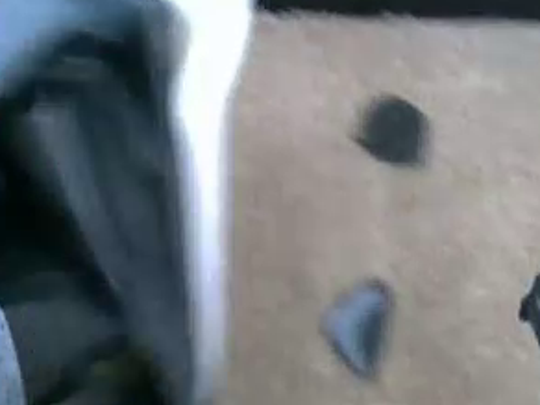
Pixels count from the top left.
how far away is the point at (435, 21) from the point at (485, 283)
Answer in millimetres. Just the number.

198

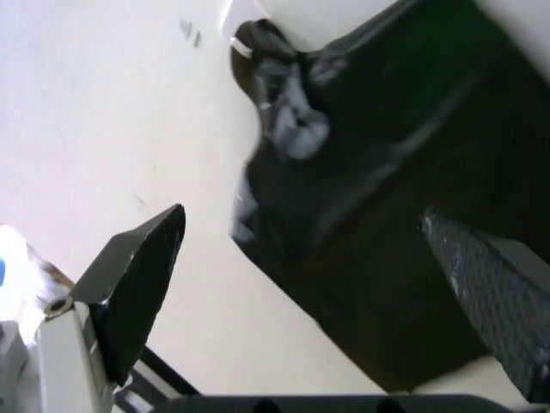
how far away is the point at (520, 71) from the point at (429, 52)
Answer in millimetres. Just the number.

61

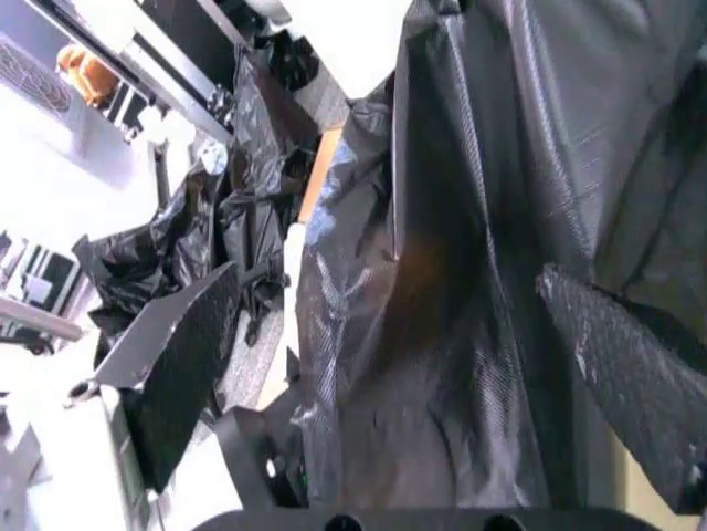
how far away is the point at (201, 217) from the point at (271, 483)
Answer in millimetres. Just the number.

814

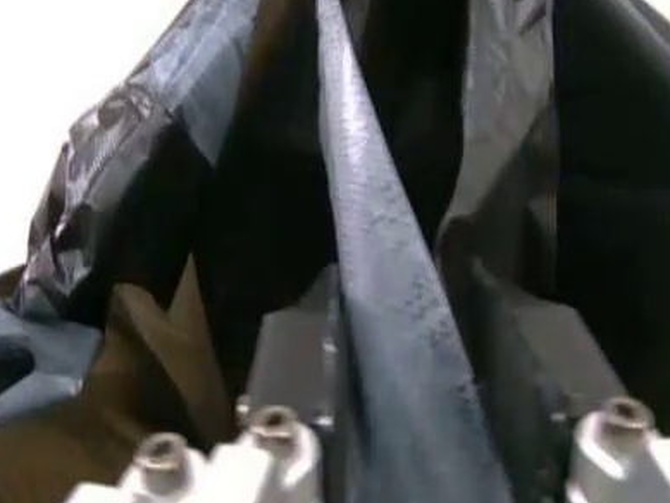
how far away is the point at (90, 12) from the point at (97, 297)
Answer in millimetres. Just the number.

205

